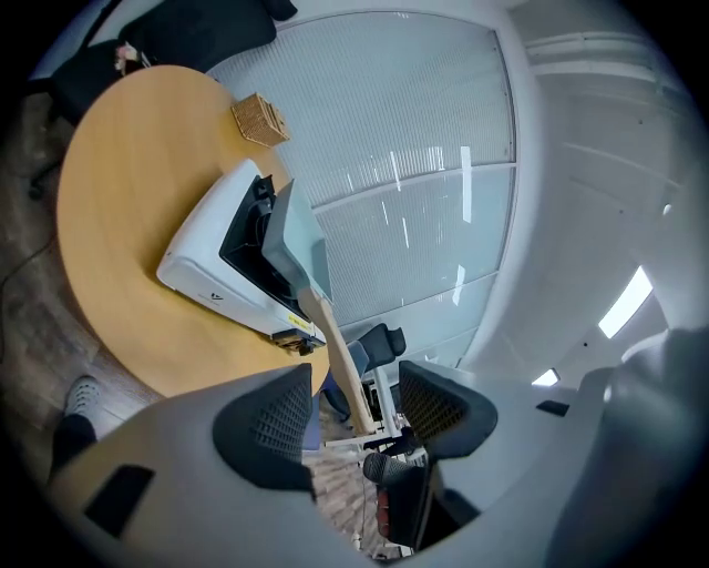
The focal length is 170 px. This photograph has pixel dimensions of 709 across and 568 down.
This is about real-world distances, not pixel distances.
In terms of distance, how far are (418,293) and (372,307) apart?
16.79 inches

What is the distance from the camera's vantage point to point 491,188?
35.90 inches

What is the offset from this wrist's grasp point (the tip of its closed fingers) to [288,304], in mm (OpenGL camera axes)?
(-110, 20, -133)

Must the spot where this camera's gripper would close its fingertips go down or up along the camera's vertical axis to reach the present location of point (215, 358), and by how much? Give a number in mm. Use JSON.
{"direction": "down", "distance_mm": 39}

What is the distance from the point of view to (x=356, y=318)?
1528 mm

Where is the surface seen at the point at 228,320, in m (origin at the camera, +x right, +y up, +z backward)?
(-0.179, -0.053, -0.201)

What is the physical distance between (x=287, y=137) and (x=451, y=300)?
1.801 meters

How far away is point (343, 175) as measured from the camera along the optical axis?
0.811 metres

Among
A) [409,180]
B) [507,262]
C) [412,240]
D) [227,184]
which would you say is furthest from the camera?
[507,262]

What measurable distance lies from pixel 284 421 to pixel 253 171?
1.081 feet

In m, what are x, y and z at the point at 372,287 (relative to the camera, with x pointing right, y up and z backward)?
(0.137, -0.043, -1.323)

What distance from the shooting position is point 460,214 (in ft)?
3.358

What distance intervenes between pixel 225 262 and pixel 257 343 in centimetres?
16.6

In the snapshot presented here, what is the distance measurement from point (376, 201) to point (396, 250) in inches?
14.61

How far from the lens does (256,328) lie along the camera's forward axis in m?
0.225

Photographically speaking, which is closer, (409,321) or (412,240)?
(412,240)

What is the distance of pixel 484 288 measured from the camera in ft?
5.080

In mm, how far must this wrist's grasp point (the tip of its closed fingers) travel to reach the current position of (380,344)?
1550

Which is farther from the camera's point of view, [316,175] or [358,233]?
[358,233]

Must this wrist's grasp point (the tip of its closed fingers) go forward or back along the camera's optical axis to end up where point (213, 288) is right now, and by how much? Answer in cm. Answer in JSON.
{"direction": "forward", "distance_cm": 2.4}

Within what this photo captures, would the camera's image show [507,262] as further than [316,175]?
Yes

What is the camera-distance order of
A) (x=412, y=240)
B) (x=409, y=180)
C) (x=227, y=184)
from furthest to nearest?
1. (x=412, y=240)
2. (x=409, y=180)
3. (x=227, y=184)

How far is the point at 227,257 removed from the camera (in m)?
0.140

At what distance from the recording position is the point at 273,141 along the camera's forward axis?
478mm

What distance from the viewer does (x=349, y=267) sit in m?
1.182

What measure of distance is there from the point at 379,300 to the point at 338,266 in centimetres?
49.0

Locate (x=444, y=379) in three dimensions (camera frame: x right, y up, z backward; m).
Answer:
(0.038, -0.042, -0.061)
